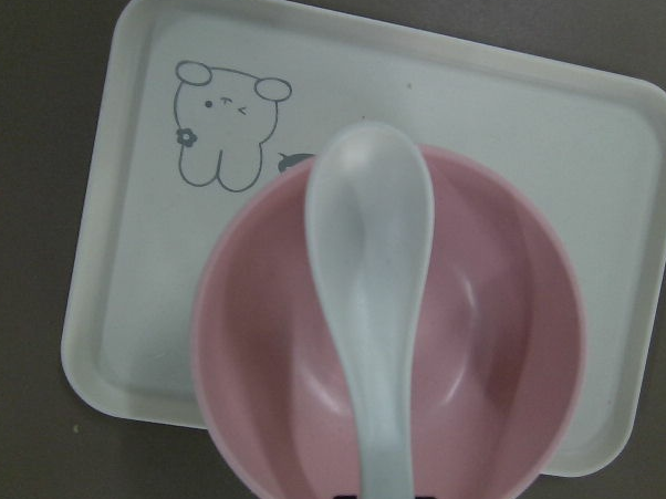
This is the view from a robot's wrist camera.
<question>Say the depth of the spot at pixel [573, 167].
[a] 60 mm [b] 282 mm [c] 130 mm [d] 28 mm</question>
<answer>b</answer>
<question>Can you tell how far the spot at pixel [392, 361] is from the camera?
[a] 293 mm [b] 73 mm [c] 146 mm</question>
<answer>c</answer>
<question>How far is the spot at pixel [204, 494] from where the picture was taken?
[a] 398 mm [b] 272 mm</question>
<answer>b</answer>
